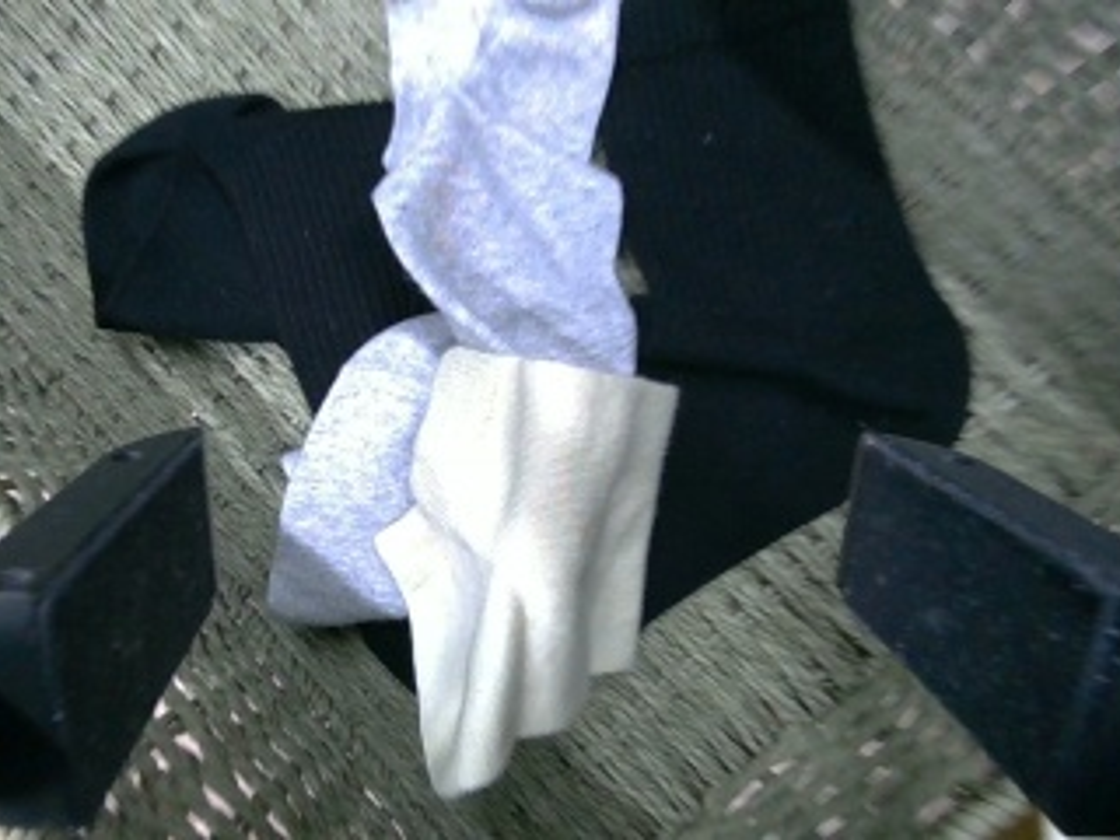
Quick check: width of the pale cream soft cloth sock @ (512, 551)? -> 2.6 inches
